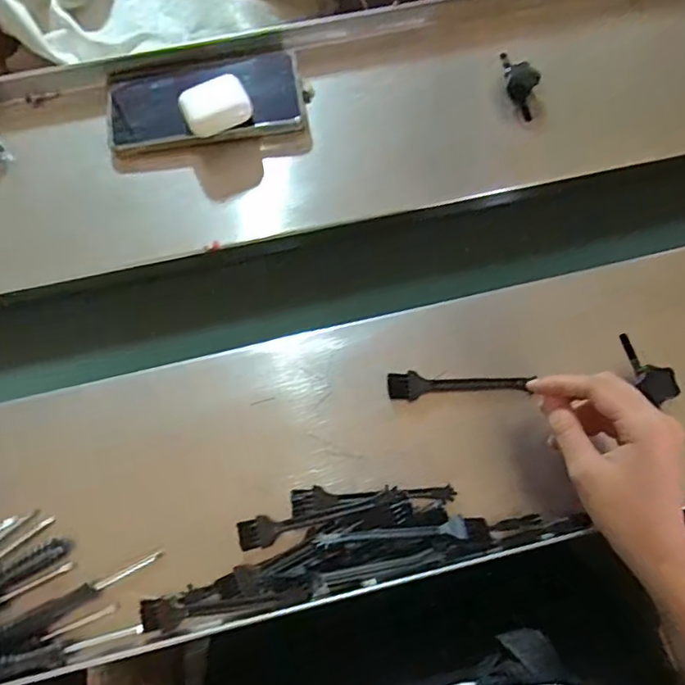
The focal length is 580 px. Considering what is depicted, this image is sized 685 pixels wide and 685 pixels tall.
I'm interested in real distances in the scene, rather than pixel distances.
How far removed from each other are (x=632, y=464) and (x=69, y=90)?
20.71 inches

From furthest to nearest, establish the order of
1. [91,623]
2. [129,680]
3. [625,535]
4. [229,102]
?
[229,102]
[129,680]
[91,623]
[625,535]

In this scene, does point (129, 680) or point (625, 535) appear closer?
point (625, 535)

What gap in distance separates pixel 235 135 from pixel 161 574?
33.8 cm

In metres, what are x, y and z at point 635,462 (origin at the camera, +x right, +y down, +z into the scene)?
(0.162, 0.066, 0.323)

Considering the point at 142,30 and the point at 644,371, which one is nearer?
the point at 644,371

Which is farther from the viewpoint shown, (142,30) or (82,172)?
(142,30)

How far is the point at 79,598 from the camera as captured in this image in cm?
37.0

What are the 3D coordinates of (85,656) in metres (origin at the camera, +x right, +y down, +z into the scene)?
(-0.160, 0.195, 0.362)

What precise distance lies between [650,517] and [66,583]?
35.6 centimetres

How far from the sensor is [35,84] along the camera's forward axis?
50.3 centimetres

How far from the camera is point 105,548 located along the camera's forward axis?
391 mm

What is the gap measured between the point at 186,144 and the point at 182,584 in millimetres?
340

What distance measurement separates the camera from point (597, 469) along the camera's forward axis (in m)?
0.332

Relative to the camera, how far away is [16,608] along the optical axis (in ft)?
1.201

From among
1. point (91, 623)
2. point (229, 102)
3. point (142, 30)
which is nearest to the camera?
point (91, 623)

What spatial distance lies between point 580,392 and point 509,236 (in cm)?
41.2

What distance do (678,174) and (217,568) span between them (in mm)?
655

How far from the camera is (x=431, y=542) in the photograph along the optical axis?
1.216 ft

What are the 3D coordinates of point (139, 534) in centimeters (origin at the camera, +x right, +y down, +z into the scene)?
(-13.9, 13.1, 39.8)

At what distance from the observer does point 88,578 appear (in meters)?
0.375

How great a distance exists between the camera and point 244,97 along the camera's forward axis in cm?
46.9

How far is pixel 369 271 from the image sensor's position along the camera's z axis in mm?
756
